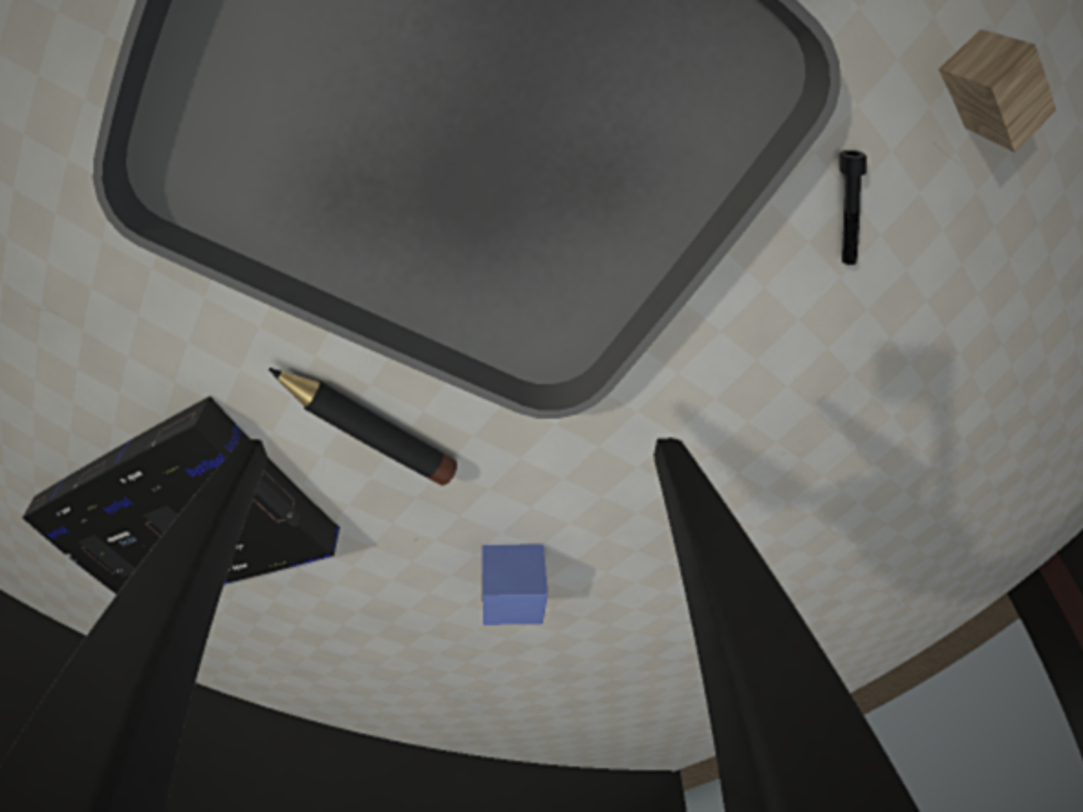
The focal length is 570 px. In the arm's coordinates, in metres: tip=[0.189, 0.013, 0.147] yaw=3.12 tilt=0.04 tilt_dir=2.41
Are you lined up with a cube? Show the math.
Cube: at (999, 88)
Where the gripper would land: (469, 197)
Gap right in the image ≈ 0.205 m
Gap up in the image ≈ 0.072 m
Image right, in the arm's axes = (cos(yaw), sin(yaw)) = (cos(3.12), sin(3.12)) = (-1.000, 0.022)
Image up, in the arm's axes = (-sin(yaw), cos(yaw)) = (-0.022, -1.000)
Move = gap right × image right + gap up × image up = 0.205 × (-1.000, 0.022) + 0.072 × (-0.022, -1.000) = (-0.207, -0.067) m
Goal = tip + move = (0.189, 0.013) + (-0.207, -0.067) = (-0.018, -0.054) m
Distance to move = √((-0.207)² + (-0.067)²) = 0.218 m
Lined up (within 0.02 m)? 0.218 ≥ 0.02, so no
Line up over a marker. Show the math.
Marker: at (368, 427)
Where the gripper would land: (469, 197)
Gap right in the image ≈ -0.053 m
Gap up in the image ≈ -0.105 m
Image right, in the arm's axes = (cos(yaw), sin(yaw)) = (cos(3.12), sin(3.12)) = (-1.000, 0.022)
Image up, in the arm's axes = (-sin(yaw), cos(yaw)) = (-0.022, -1.000)
Move = gap right × image right + gap up × image up = -0.053 × (-1.000, 0.022) + (-0.105) × (-0.022, -1.000) = (0.055, 0.104) m
Goal = tip + move = (0.189, 0.013) + (0.055, 0.104) = (0.244, 0.117) m
Distance to move = √(0.055² + 0.104²) = 0.118 m
Lined up before the move (within 0.02 m)? 0.118 ≥ 0.02, so no
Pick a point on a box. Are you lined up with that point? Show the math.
Box: at (158, 485)
Where the gripper would land: (469, 197)
Gap right in the image ≈ -0.182 m
Gap up in the image ≈ -0.139 m
Image right, in the arm's axes = (cos(yaw), sin(yaw)) = (cos(3.12), sin(3.12)) = (-1.000, 0.022)
Image up, in the arm's axes = (-sin(yaw), cos(yaw)) = (-0.022, -1.000)
Move = gap right × image right + gap up × image up = -0.182 × (-1.000, 0.022) + (-0.139) × (-0.022, -1.000) = (0.185, 0.135) m
Goal = tip + move = (0.189, 0.013) + (0.185, 0.135) = (0.374, 0.148) m
Distance to move = √(0.185² + 0.135²) = 0.229 m
Lined up (within 0.02 m)? 0.229 ≥ 0.02, so no
